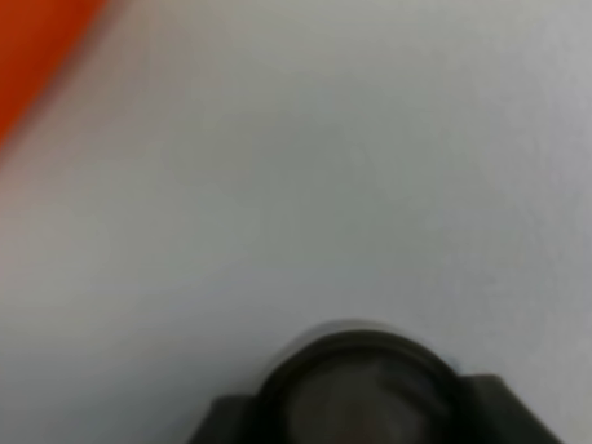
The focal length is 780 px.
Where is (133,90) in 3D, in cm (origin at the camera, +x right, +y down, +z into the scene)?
(-2.4, -2.0, 12.0)

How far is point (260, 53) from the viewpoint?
11.9 centimetres

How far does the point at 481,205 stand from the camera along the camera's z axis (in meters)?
0.122

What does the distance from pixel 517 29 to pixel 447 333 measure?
1.91 inches

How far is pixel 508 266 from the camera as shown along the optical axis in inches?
4.84

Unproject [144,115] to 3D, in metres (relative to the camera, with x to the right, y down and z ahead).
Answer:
(-0.023, -0.016, 0.121)

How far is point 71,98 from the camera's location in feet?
0.395

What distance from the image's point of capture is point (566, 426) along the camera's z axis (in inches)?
4.95

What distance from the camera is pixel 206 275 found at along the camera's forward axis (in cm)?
12.3

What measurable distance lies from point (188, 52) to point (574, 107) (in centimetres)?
6.0

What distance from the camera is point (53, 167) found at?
0.121m

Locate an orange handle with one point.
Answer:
(12, 39)

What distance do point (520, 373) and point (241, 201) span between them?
5.2 cm

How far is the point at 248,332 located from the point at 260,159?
27 mm

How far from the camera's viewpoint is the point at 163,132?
12.1cm
